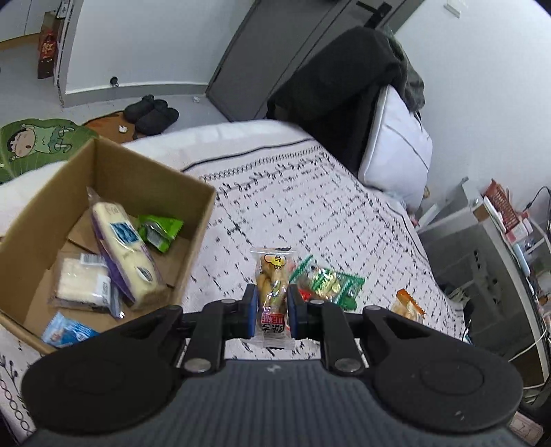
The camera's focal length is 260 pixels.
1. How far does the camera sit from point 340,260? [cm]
Roughly 40.2 centimetres.
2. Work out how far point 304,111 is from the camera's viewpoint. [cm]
I'd say 55.3 centimetres.
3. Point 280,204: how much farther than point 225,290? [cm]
12.5 centimetres farther.
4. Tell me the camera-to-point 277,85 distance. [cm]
112.0 centimetres, roughly.
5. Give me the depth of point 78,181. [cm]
I'd say 19.9 centimetres.
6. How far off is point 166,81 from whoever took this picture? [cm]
I'd say 113.4 centimetres.
